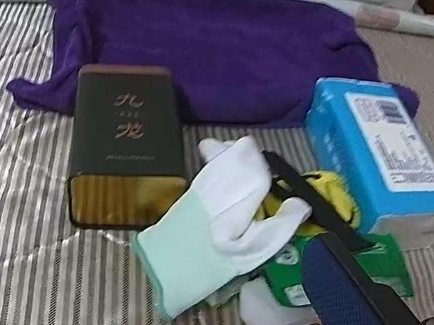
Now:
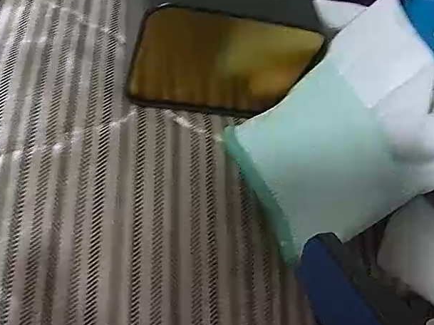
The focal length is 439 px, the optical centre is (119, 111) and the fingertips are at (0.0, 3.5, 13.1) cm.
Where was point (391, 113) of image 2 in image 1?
[219, 225]
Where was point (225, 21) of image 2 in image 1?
[121, 177]
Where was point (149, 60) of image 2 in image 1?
[82, 202]
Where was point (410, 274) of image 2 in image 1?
out of view
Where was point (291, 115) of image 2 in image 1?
[162, 231]
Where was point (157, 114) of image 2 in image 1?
[92, 233]
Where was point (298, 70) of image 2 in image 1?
[176, 199]
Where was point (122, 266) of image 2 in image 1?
[69, 324]
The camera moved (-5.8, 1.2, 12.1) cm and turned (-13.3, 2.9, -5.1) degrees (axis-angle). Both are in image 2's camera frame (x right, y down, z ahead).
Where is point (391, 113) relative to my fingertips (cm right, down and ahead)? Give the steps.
Same point in image 1: (219, 225)
Lens distortion: too large to triangulate
Depth by eye ≈ 14.2 cm
Right of the camera ≈ 10.2 cm
Down from the camera ≈ 0.1 cm
Offset = (right, down, depth) - fingertips = (10.2, 0.1, 14.2) - (0.0, 3.5, 13.1) = (10.2, -3.4, 1.1) cm
Is that point where the fingertips would close? no
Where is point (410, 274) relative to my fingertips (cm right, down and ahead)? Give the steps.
Same point in image 1: out of view, so can't triangulate
Depth by eye ≈ 14.4 cm
Right of the camera ≈ 12.1 cm
Down from the camera ≈ 6.8 cm
Offset = (right, down, depth) - fingertips = (12.1, 6.8, 14.4) - (0.0, 3.5, 13.1) = (12.1, 3.3, 1.3) cm
Is that point where the fingertips would close? no
